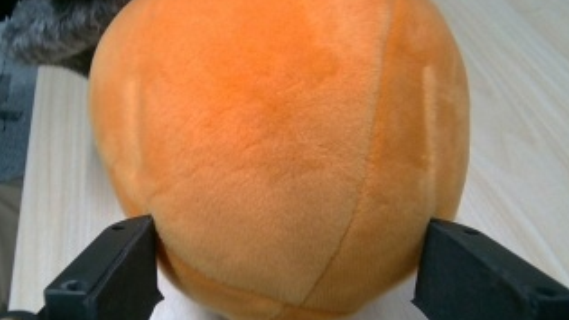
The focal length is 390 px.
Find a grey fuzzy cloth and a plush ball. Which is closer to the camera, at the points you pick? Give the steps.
Grey fuzzy cloth: pixel (53, 29), depth: about 14.1 cm
Plush ball: pixel (279, 111), depth: about 7.5 cm
Compare the depths: 7.5 < 14.1
Answer: plush ball
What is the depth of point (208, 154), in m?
0.077
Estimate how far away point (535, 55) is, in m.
0.237
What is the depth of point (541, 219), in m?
0.175
